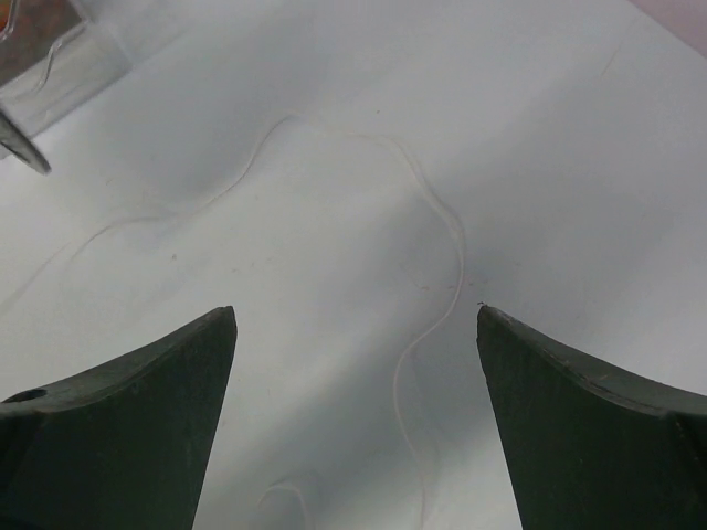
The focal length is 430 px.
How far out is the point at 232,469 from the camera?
32.6cm

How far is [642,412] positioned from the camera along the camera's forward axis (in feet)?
0.20

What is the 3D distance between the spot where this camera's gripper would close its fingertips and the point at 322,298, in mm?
203

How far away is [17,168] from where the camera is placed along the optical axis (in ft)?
1.34

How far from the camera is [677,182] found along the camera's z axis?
1.125ft

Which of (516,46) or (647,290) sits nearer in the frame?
(647,290)

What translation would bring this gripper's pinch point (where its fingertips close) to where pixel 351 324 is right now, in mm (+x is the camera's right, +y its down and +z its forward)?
(-2, 33, 194)

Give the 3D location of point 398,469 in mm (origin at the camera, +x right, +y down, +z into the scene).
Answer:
(31, 153, 314)

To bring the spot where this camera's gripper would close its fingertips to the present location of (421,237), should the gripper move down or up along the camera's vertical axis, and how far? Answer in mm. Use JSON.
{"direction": "up", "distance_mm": 36}

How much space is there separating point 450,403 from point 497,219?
0.15 metres

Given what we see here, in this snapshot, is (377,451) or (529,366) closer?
(529,366)

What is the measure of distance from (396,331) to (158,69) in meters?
0.34

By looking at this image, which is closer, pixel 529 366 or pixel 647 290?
pixel 529 366

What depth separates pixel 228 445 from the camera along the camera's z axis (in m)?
0.33

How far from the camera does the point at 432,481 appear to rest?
0.31 m

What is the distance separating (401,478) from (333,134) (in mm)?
286

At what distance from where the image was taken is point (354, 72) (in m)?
0.40

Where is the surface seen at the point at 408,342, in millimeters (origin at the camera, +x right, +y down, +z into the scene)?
(40, 63, 335)

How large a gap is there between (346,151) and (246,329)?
0.17m

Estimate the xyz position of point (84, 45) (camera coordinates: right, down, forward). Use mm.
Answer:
(-274, -217, 437)

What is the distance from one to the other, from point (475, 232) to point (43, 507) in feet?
1.07

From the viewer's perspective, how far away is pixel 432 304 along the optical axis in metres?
0.34

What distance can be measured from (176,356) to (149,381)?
0.51 inches

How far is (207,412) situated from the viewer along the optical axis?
12.2 cm

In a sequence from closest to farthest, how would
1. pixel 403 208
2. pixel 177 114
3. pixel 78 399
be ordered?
pixel 78 399, pixel 403 208, pixel 177 114

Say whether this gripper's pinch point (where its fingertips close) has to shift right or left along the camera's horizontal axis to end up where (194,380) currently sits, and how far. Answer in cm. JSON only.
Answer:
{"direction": "left", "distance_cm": 4.1}

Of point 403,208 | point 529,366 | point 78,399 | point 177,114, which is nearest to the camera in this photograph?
point 78,399
